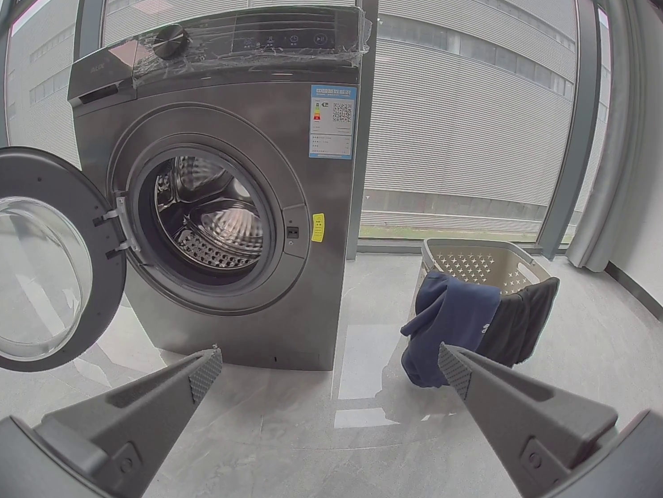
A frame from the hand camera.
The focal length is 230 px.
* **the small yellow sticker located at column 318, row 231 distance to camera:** 41.0 centimeters
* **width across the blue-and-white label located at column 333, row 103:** 6.7 centimeters
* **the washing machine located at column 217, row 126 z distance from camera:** 33.4 centimeters
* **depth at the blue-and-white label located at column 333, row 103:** 31.3 centimeters
